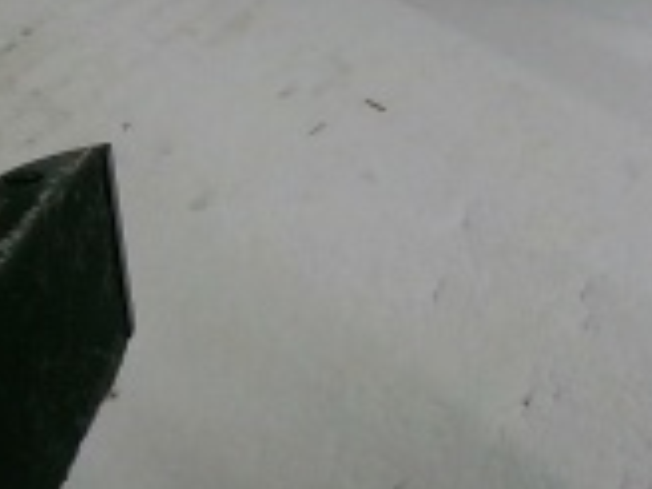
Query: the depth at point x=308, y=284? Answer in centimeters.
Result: 16.7
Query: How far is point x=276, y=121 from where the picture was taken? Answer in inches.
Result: 7.8
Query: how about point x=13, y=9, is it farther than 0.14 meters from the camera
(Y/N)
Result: Y.
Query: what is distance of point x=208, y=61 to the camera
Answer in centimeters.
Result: 21.4
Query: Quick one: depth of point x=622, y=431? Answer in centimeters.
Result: 14.3
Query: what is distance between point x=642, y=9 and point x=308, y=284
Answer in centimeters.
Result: 11.8
